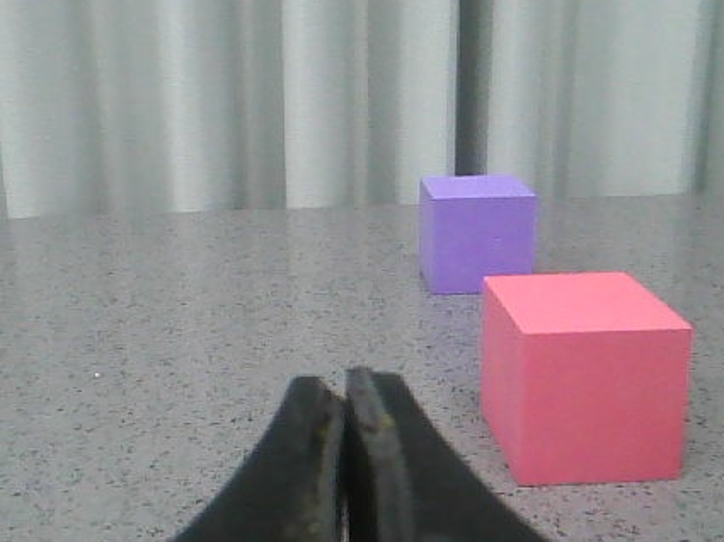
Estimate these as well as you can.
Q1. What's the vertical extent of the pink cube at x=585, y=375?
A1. Around 6.1 cm.

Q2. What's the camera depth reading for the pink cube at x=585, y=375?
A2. Around 29.7 cm.

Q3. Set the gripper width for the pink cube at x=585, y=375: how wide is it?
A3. Around 8.2 cm.

